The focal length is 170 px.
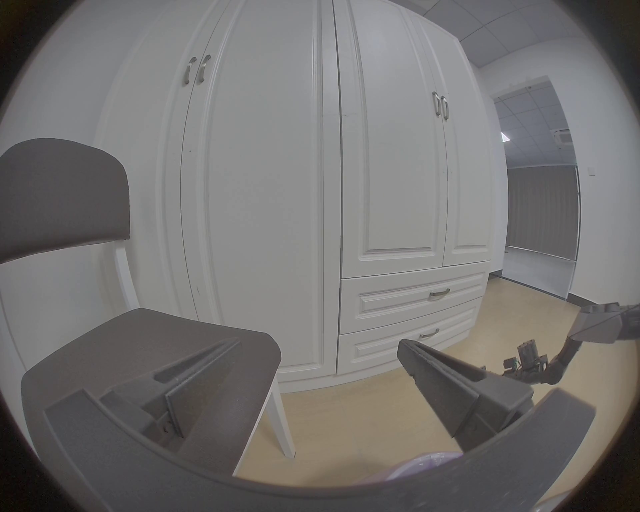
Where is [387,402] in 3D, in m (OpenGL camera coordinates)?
(0.239, -0.515, -0.472)

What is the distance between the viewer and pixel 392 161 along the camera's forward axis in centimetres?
43.0

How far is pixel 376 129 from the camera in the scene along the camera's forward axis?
1.311 feet

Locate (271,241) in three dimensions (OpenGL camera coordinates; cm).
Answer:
(-11.5, 3.7, -40.6)

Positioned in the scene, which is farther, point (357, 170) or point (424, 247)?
point (424, 247)

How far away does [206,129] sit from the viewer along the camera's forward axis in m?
0.31

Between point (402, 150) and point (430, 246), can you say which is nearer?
point (402, 150)

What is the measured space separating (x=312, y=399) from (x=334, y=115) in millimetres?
890

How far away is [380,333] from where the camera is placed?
21.21 inches

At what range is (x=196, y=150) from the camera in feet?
1.04

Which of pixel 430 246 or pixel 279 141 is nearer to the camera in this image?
pixel 279 141

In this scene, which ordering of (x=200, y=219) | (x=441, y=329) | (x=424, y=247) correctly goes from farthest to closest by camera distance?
(x=441, y=329) → (x=424, y=247) → (x=200, y=219)

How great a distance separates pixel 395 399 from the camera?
47.8 centimetres

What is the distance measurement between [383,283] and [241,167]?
49.4 centimetres

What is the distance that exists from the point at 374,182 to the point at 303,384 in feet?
2.30

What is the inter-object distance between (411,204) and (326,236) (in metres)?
0.28

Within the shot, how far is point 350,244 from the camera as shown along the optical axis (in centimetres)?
45.1

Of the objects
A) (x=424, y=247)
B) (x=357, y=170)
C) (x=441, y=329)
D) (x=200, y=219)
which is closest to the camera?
(x=200, y=219)

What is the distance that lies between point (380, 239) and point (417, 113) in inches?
17.54

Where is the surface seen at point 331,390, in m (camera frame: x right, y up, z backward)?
(0.045, -0.503, -0.548)

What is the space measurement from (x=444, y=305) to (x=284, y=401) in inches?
28.05

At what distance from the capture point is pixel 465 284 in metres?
0.60

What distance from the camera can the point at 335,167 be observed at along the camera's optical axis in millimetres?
401
